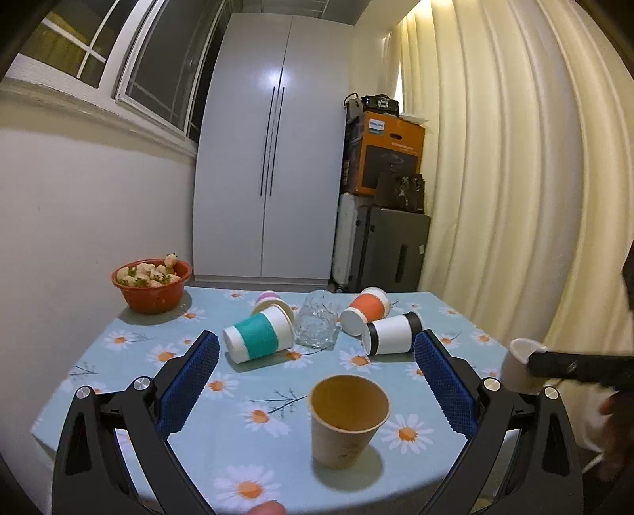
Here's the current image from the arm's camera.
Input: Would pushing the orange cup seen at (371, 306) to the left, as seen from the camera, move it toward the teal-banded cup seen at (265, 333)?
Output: Yes.
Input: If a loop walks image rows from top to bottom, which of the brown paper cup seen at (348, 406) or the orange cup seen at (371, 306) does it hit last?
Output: The brown paper cup.
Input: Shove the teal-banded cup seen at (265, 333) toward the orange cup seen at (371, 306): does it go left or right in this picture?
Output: Right.
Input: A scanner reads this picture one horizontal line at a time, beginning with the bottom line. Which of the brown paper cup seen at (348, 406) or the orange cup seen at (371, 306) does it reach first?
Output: The brown paper cup.
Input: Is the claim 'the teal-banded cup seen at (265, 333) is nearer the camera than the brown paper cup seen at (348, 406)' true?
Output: No.
